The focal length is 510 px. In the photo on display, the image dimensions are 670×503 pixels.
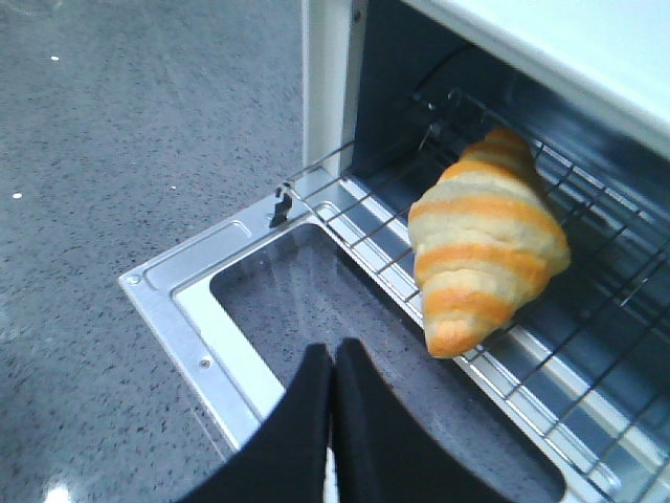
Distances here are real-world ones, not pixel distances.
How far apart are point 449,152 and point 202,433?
276 millimetres

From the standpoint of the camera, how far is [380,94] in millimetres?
337

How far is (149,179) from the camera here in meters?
0.421

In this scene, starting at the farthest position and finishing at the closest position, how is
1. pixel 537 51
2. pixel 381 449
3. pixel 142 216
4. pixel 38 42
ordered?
pixel 38 42 > pixel 142 216 > pixel 537 51 > pixel 381 449

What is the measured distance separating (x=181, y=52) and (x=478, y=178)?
1.324ft

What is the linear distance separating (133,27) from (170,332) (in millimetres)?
422

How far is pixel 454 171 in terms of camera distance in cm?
28.5

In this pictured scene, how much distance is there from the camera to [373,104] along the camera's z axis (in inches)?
13.34

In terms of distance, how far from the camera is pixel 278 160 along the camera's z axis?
0.448 metres

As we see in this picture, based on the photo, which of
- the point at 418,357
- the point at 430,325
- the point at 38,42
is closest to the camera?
the point at 430,325

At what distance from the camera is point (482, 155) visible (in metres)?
0.290

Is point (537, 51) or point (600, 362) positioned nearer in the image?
point (537, 51)

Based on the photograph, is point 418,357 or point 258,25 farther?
point 258,25

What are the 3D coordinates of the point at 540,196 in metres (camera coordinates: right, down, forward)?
(0.104, -0.023, 0.265)

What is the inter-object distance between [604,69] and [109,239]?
0.333m

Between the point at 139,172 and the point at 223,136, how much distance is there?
0.080 metres

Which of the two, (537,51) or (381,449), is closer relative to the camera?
(381,449)

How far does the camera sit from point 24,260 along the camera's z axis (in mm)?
361

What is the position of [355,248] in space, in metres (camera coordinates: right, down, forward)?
(0.011, 0.006, 0.343)

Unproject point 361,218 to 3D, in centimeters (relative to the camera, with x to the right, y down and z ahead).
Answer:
(1.6, -1.5, 35.7)

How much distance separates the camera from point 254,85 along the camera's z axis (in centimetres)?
51.7

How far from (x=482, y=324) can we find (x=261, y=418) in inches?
4.85

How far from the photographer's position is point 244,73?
0.529 meters
